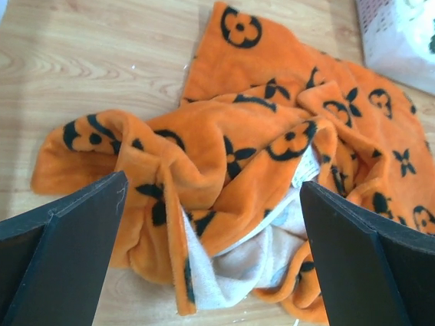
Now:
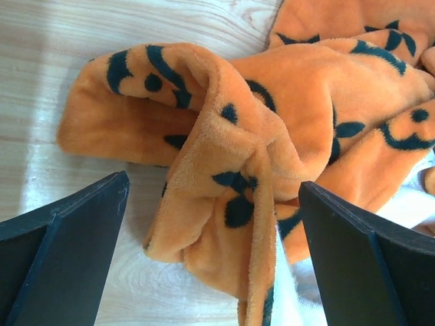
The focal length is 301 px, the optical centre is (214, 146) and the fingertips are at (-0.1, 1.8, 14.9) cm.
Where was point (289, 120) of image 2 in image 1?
[194, 152]
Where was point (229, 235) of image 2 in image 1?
[157, 231]
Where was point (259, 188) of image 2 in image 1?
[165, 189]
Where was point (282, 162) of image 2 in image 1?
[186, 175]
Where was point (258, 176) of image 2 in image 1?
[164, 181]
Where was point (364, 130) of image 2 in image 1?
[256, 152]
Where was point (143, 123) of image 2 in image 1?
[92, 168]
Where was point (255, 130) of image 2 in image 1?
[157, 153]
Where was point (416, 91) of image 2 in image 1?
[289, 121]
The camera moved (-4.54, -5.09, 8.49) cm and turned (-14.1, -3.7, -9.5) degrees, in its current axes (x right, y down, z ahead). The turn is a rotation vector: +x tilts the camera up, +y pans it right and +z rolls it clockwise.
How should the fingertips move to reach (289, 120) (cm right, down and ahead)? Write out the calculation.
In image 1: (194, 152)
Lens distortion: small
With the camera's turn undone = (194, 152) rotated by (14.1, 3.7, 9.5) degrees = (219, 75)
Parallax in x = 219 - 289 = -70 px
Pixels from centre = 219 - 214 = 5 px
Depth = (focal length · move right - pixels from centre · move ahead) / parallax = (301 · (-4.54) - 5 · 8.49) / (-70) = (-1366.54 - 42.45) / (-70) = -1408.99 / (-70) = 20.1 cm
Right of the camera = (x - centre x) · depth / focal length = (289 - 214) · 20.1 / 301 = 5.0 cm
Down from the camera = (y - centre y) · depth / focal length = (120 - 146) · 20.1 / 301 = -1.7 cm
Offset = (right, down, depth) - fingertips = (5.0, -1.7, 20.1) - (-0.1, 1.8, 14.9) = (5.1, -3.5, 5.2) cm
Between the fingers? no
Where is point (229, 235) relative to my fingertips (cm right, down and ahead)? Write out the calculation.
In image 1: (157, 231)
Lens distortion: small
With the camera's turn undone = (157, 231) rotated by (14.1, 3.7, 9.5) degrees = (172, 146)
Parallax in y = 146 - 235 = -89 px
Pixels from centre = 146 - 146 = 0 px
Depth = (focal length · move down - pixels from centre · move ahead) / parallax = (301 · (-5.09) - 0 · 8.49) / (-89) = (-1532.09 - 0) / (-89) = -1532.09 / (-89) = 17.2 cm
Right of the camera = (x - centre x) · depth / focal length = (229 - 214) · 17.2 / 301 = 0.9 cm
Down from the camera = (y - centre y) · depth / focal length = (235 - 146) · 17.2 / 301 = 5.1 cm
Offset = (right, down, depth) - fingertips = (0.9, 5.1, 17.2) - (-0.1, 1.8, 14.9) = (1.0, 3.3, 2.3) cm
Between the fingers? no
